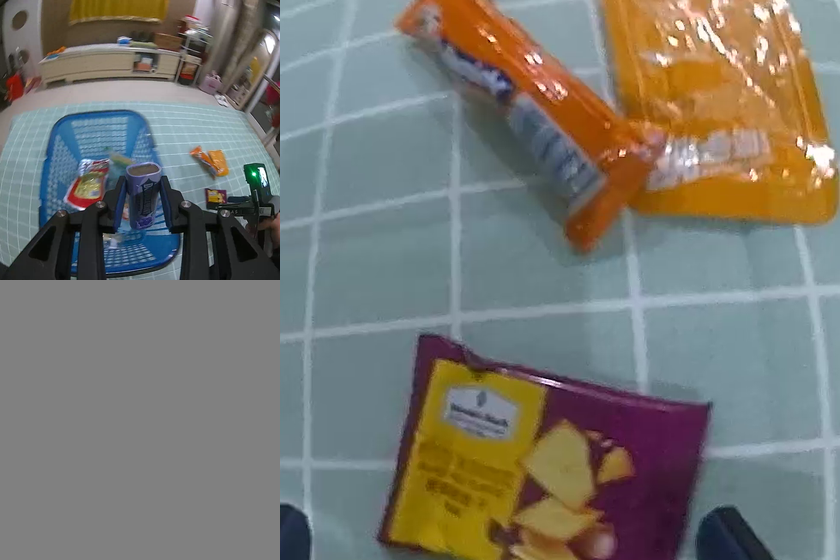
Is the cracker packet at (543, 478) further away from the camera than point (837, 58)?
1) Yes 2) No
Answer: 2) No
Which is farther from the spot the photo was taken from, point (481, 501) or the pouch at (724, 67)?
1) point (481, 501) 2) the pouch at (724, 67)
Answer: 2) the pouch at (724, 67)
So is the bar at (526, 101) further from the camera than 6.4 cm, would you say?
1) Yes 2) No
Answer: 1) Yes
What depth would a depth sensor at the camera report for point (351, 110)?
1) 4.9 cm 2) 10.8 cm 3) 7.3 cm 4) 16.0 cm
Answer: 4) 16.0 cm
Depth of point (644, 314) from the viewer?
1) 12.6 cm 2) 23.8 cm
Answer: 1) 12.6 cm
